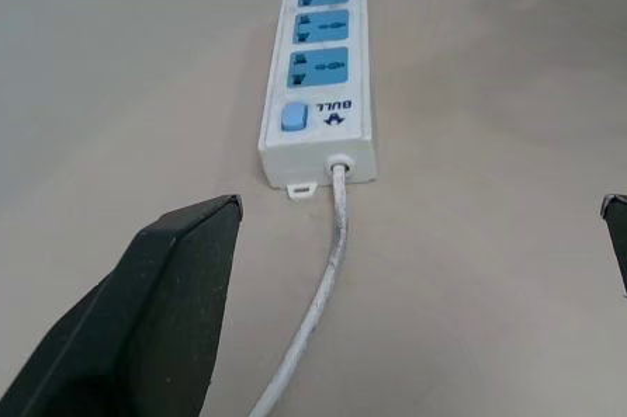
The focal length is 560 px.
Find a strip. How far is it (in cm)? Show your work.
Pixel: (317, 76)
Endpoints: (266, 87), (370, 80)
Size in pixels = √((370 − 266)² + (87 − 80)²) = 104 px
Actual size ≈ 5.7 cm
Depth = focal length × actual size / size in pixels = 560 × 5.7 / 104 = 30.7 cm
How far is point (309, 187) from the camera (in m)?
0.297
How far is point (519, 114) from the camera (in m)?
0.326
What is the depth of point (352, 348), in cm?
24.2
